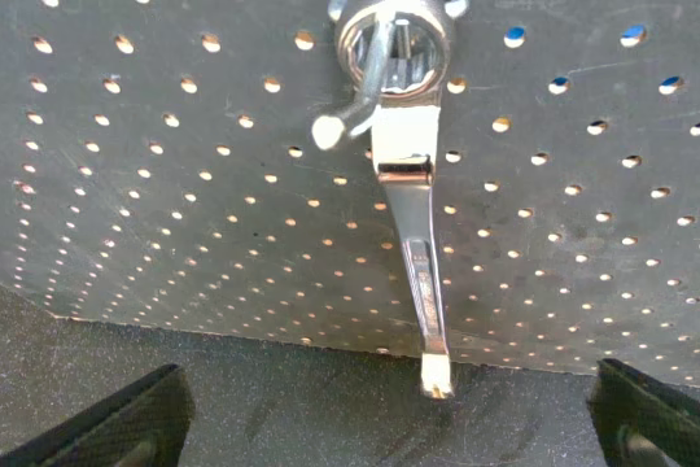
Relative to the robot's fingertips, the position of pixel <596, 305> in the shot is higher.
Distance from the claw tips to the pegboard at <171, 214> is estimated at 13 cm.
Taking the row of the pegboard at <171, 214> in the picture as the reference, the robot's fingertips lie below it.
